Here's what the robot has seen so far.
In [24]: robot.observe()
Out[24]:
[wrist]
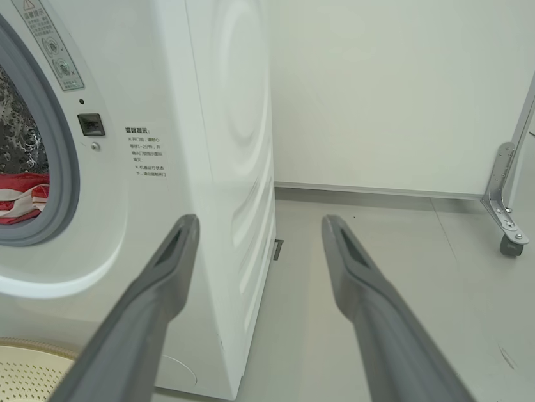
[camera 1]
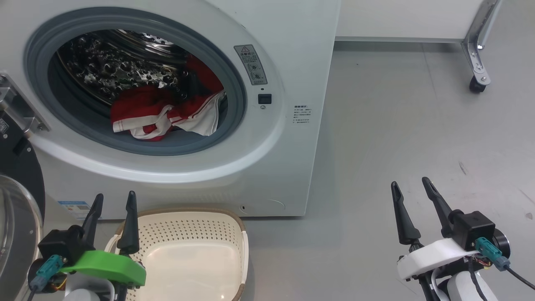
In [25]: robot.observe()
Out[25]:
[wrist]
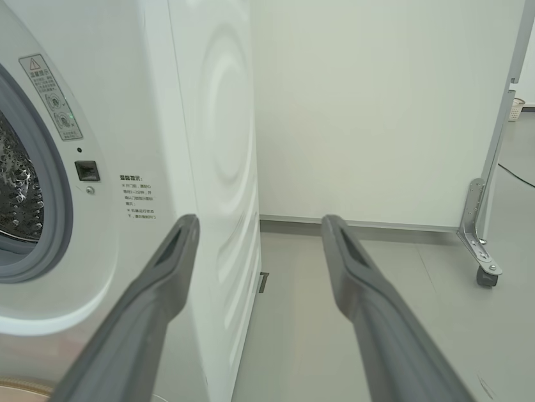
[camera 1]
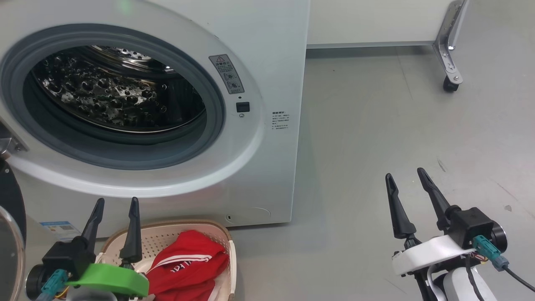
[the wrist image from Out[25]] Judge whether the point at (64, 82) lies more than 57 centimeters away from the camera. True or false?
False
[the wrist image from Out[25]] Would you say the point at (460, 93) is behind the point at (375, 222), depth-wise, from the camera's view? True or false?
False
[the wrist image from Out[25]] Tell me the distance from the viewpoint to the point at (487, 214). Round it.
From where the picture was taken, the point at (487, 214) is about 94 centimeters away.
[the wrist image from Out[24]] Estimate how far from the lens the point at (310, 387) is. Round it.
The z-distance from the camera to the point at (310, 387) is 54 centimeters.
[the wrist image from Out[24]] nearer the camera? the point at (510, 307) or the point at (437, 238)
Checking the point at (510, 307) against the point at (437, 238), the one with less depth is the point at (510, 307).
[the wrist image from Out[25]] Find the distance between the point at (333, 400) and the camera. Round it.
The point at (333, 400) is at a depth of 56 centimeters.
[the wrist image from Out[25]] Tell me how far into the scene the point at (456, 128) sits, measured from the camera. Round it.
The point at (456, 128) appears at a camera distance of 85 centimeters.
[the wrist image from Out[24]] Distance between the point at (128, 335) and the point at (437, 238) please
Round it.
The straight-line distance between the point at (128, 335) and the point at (437, 238) is 95 centimeters.
